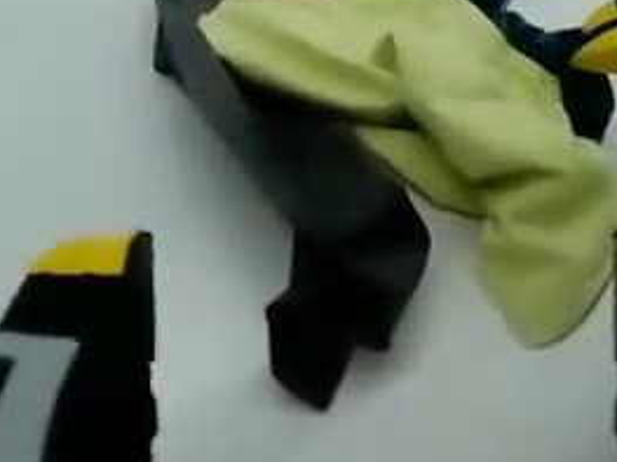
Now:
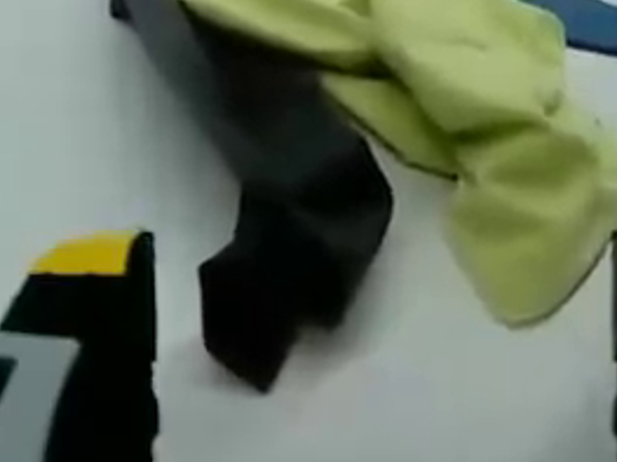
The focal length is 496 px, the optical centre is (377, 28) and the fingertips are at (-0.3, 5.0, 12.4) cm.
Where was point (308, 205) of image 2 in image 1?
[354, 248]
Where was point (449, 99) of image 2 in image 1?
[472, 148]
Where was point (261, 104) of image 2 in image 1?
[306, 157]
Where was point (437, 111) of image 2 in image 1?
[462, 159]
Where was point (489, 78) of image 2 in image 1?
[507, 127]
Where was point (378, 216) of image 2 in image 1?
[416, 256]
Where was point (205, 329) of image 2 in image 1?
[273, 361]
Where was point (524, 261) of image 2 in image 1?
[545, 291]
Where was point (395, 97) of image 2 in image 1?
[424, 147]
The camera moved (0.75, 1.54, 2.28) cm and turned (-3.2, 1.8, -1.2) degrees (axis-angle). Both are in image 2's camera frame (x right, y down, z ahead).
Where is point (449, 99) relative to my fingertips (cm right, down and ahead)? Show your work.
In image 1: (472, 148)
Lens distortion: too large to triangulate
Depth ≈ 20.1 cm
Right of the camera = (x − centre x) × depth ÷ focal length = (449 − 377) × 20.1 ÷ 496 = 2.9 cm
Down from the camera = (y − centre y) × depth ÷ focal length = (99 − 28) × 20.1 ÷ 496 = 2.9 cm
From the fingertips = (right, down, depth) − fingertips = (2.9, 2.9, 20.1) − (-0.3, 5.0, 12.4) = (3.2, -2.1, 7.7) cm
If I closed now, would that point be between the fingertips? no
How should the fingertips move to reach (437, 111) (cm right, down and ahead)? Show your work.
In image 1: (462, 159)
Lens distortion: too large to triangulate
Depth ≈ 20.4 cm
Right of the camera = (x − centre x) × depth ÷ focal length = (437 − 377) × 20.4 ÷ 496 = 2.5 cm
Down from the camera = (y − centre y) × depth ÷ focal length = (111 − 28) × 20.4 ÷ 496 = 3.4 cm
From the fingertips = (right, down, depth) − fingertips = (2.5, 3.4, 20.4) − (-0.3, 5.0, 12.4) = (2.8, -1.6, 8.0) cm
If I closed now, would that point be between the fingertips? no
